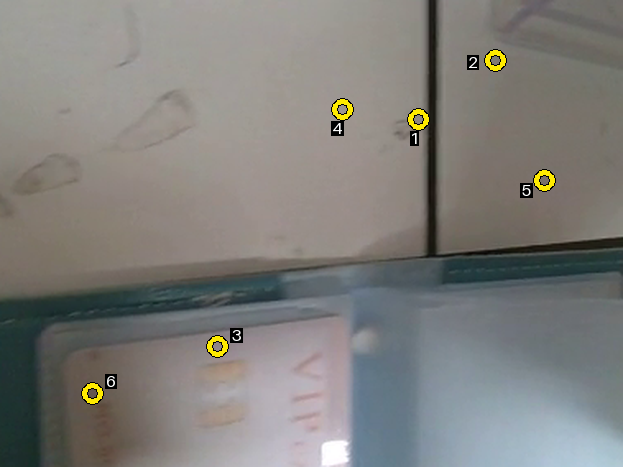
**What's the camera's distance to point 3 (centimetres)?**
About 11.6 centimetres.

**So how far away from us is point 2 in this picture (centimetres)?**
About 16.1 centimetres.

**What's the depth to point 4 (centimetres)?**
About 13.5 centimetres.

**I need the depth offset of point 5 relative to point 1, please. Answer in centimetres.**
About 2.6 centimetres.

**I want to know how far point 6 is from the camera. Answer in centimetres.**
About 10.4 centimetres.

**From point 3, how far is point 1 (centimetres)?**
About 6.8 centimetres.

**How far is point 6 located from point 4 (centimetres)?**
About 7.4 centimetres.

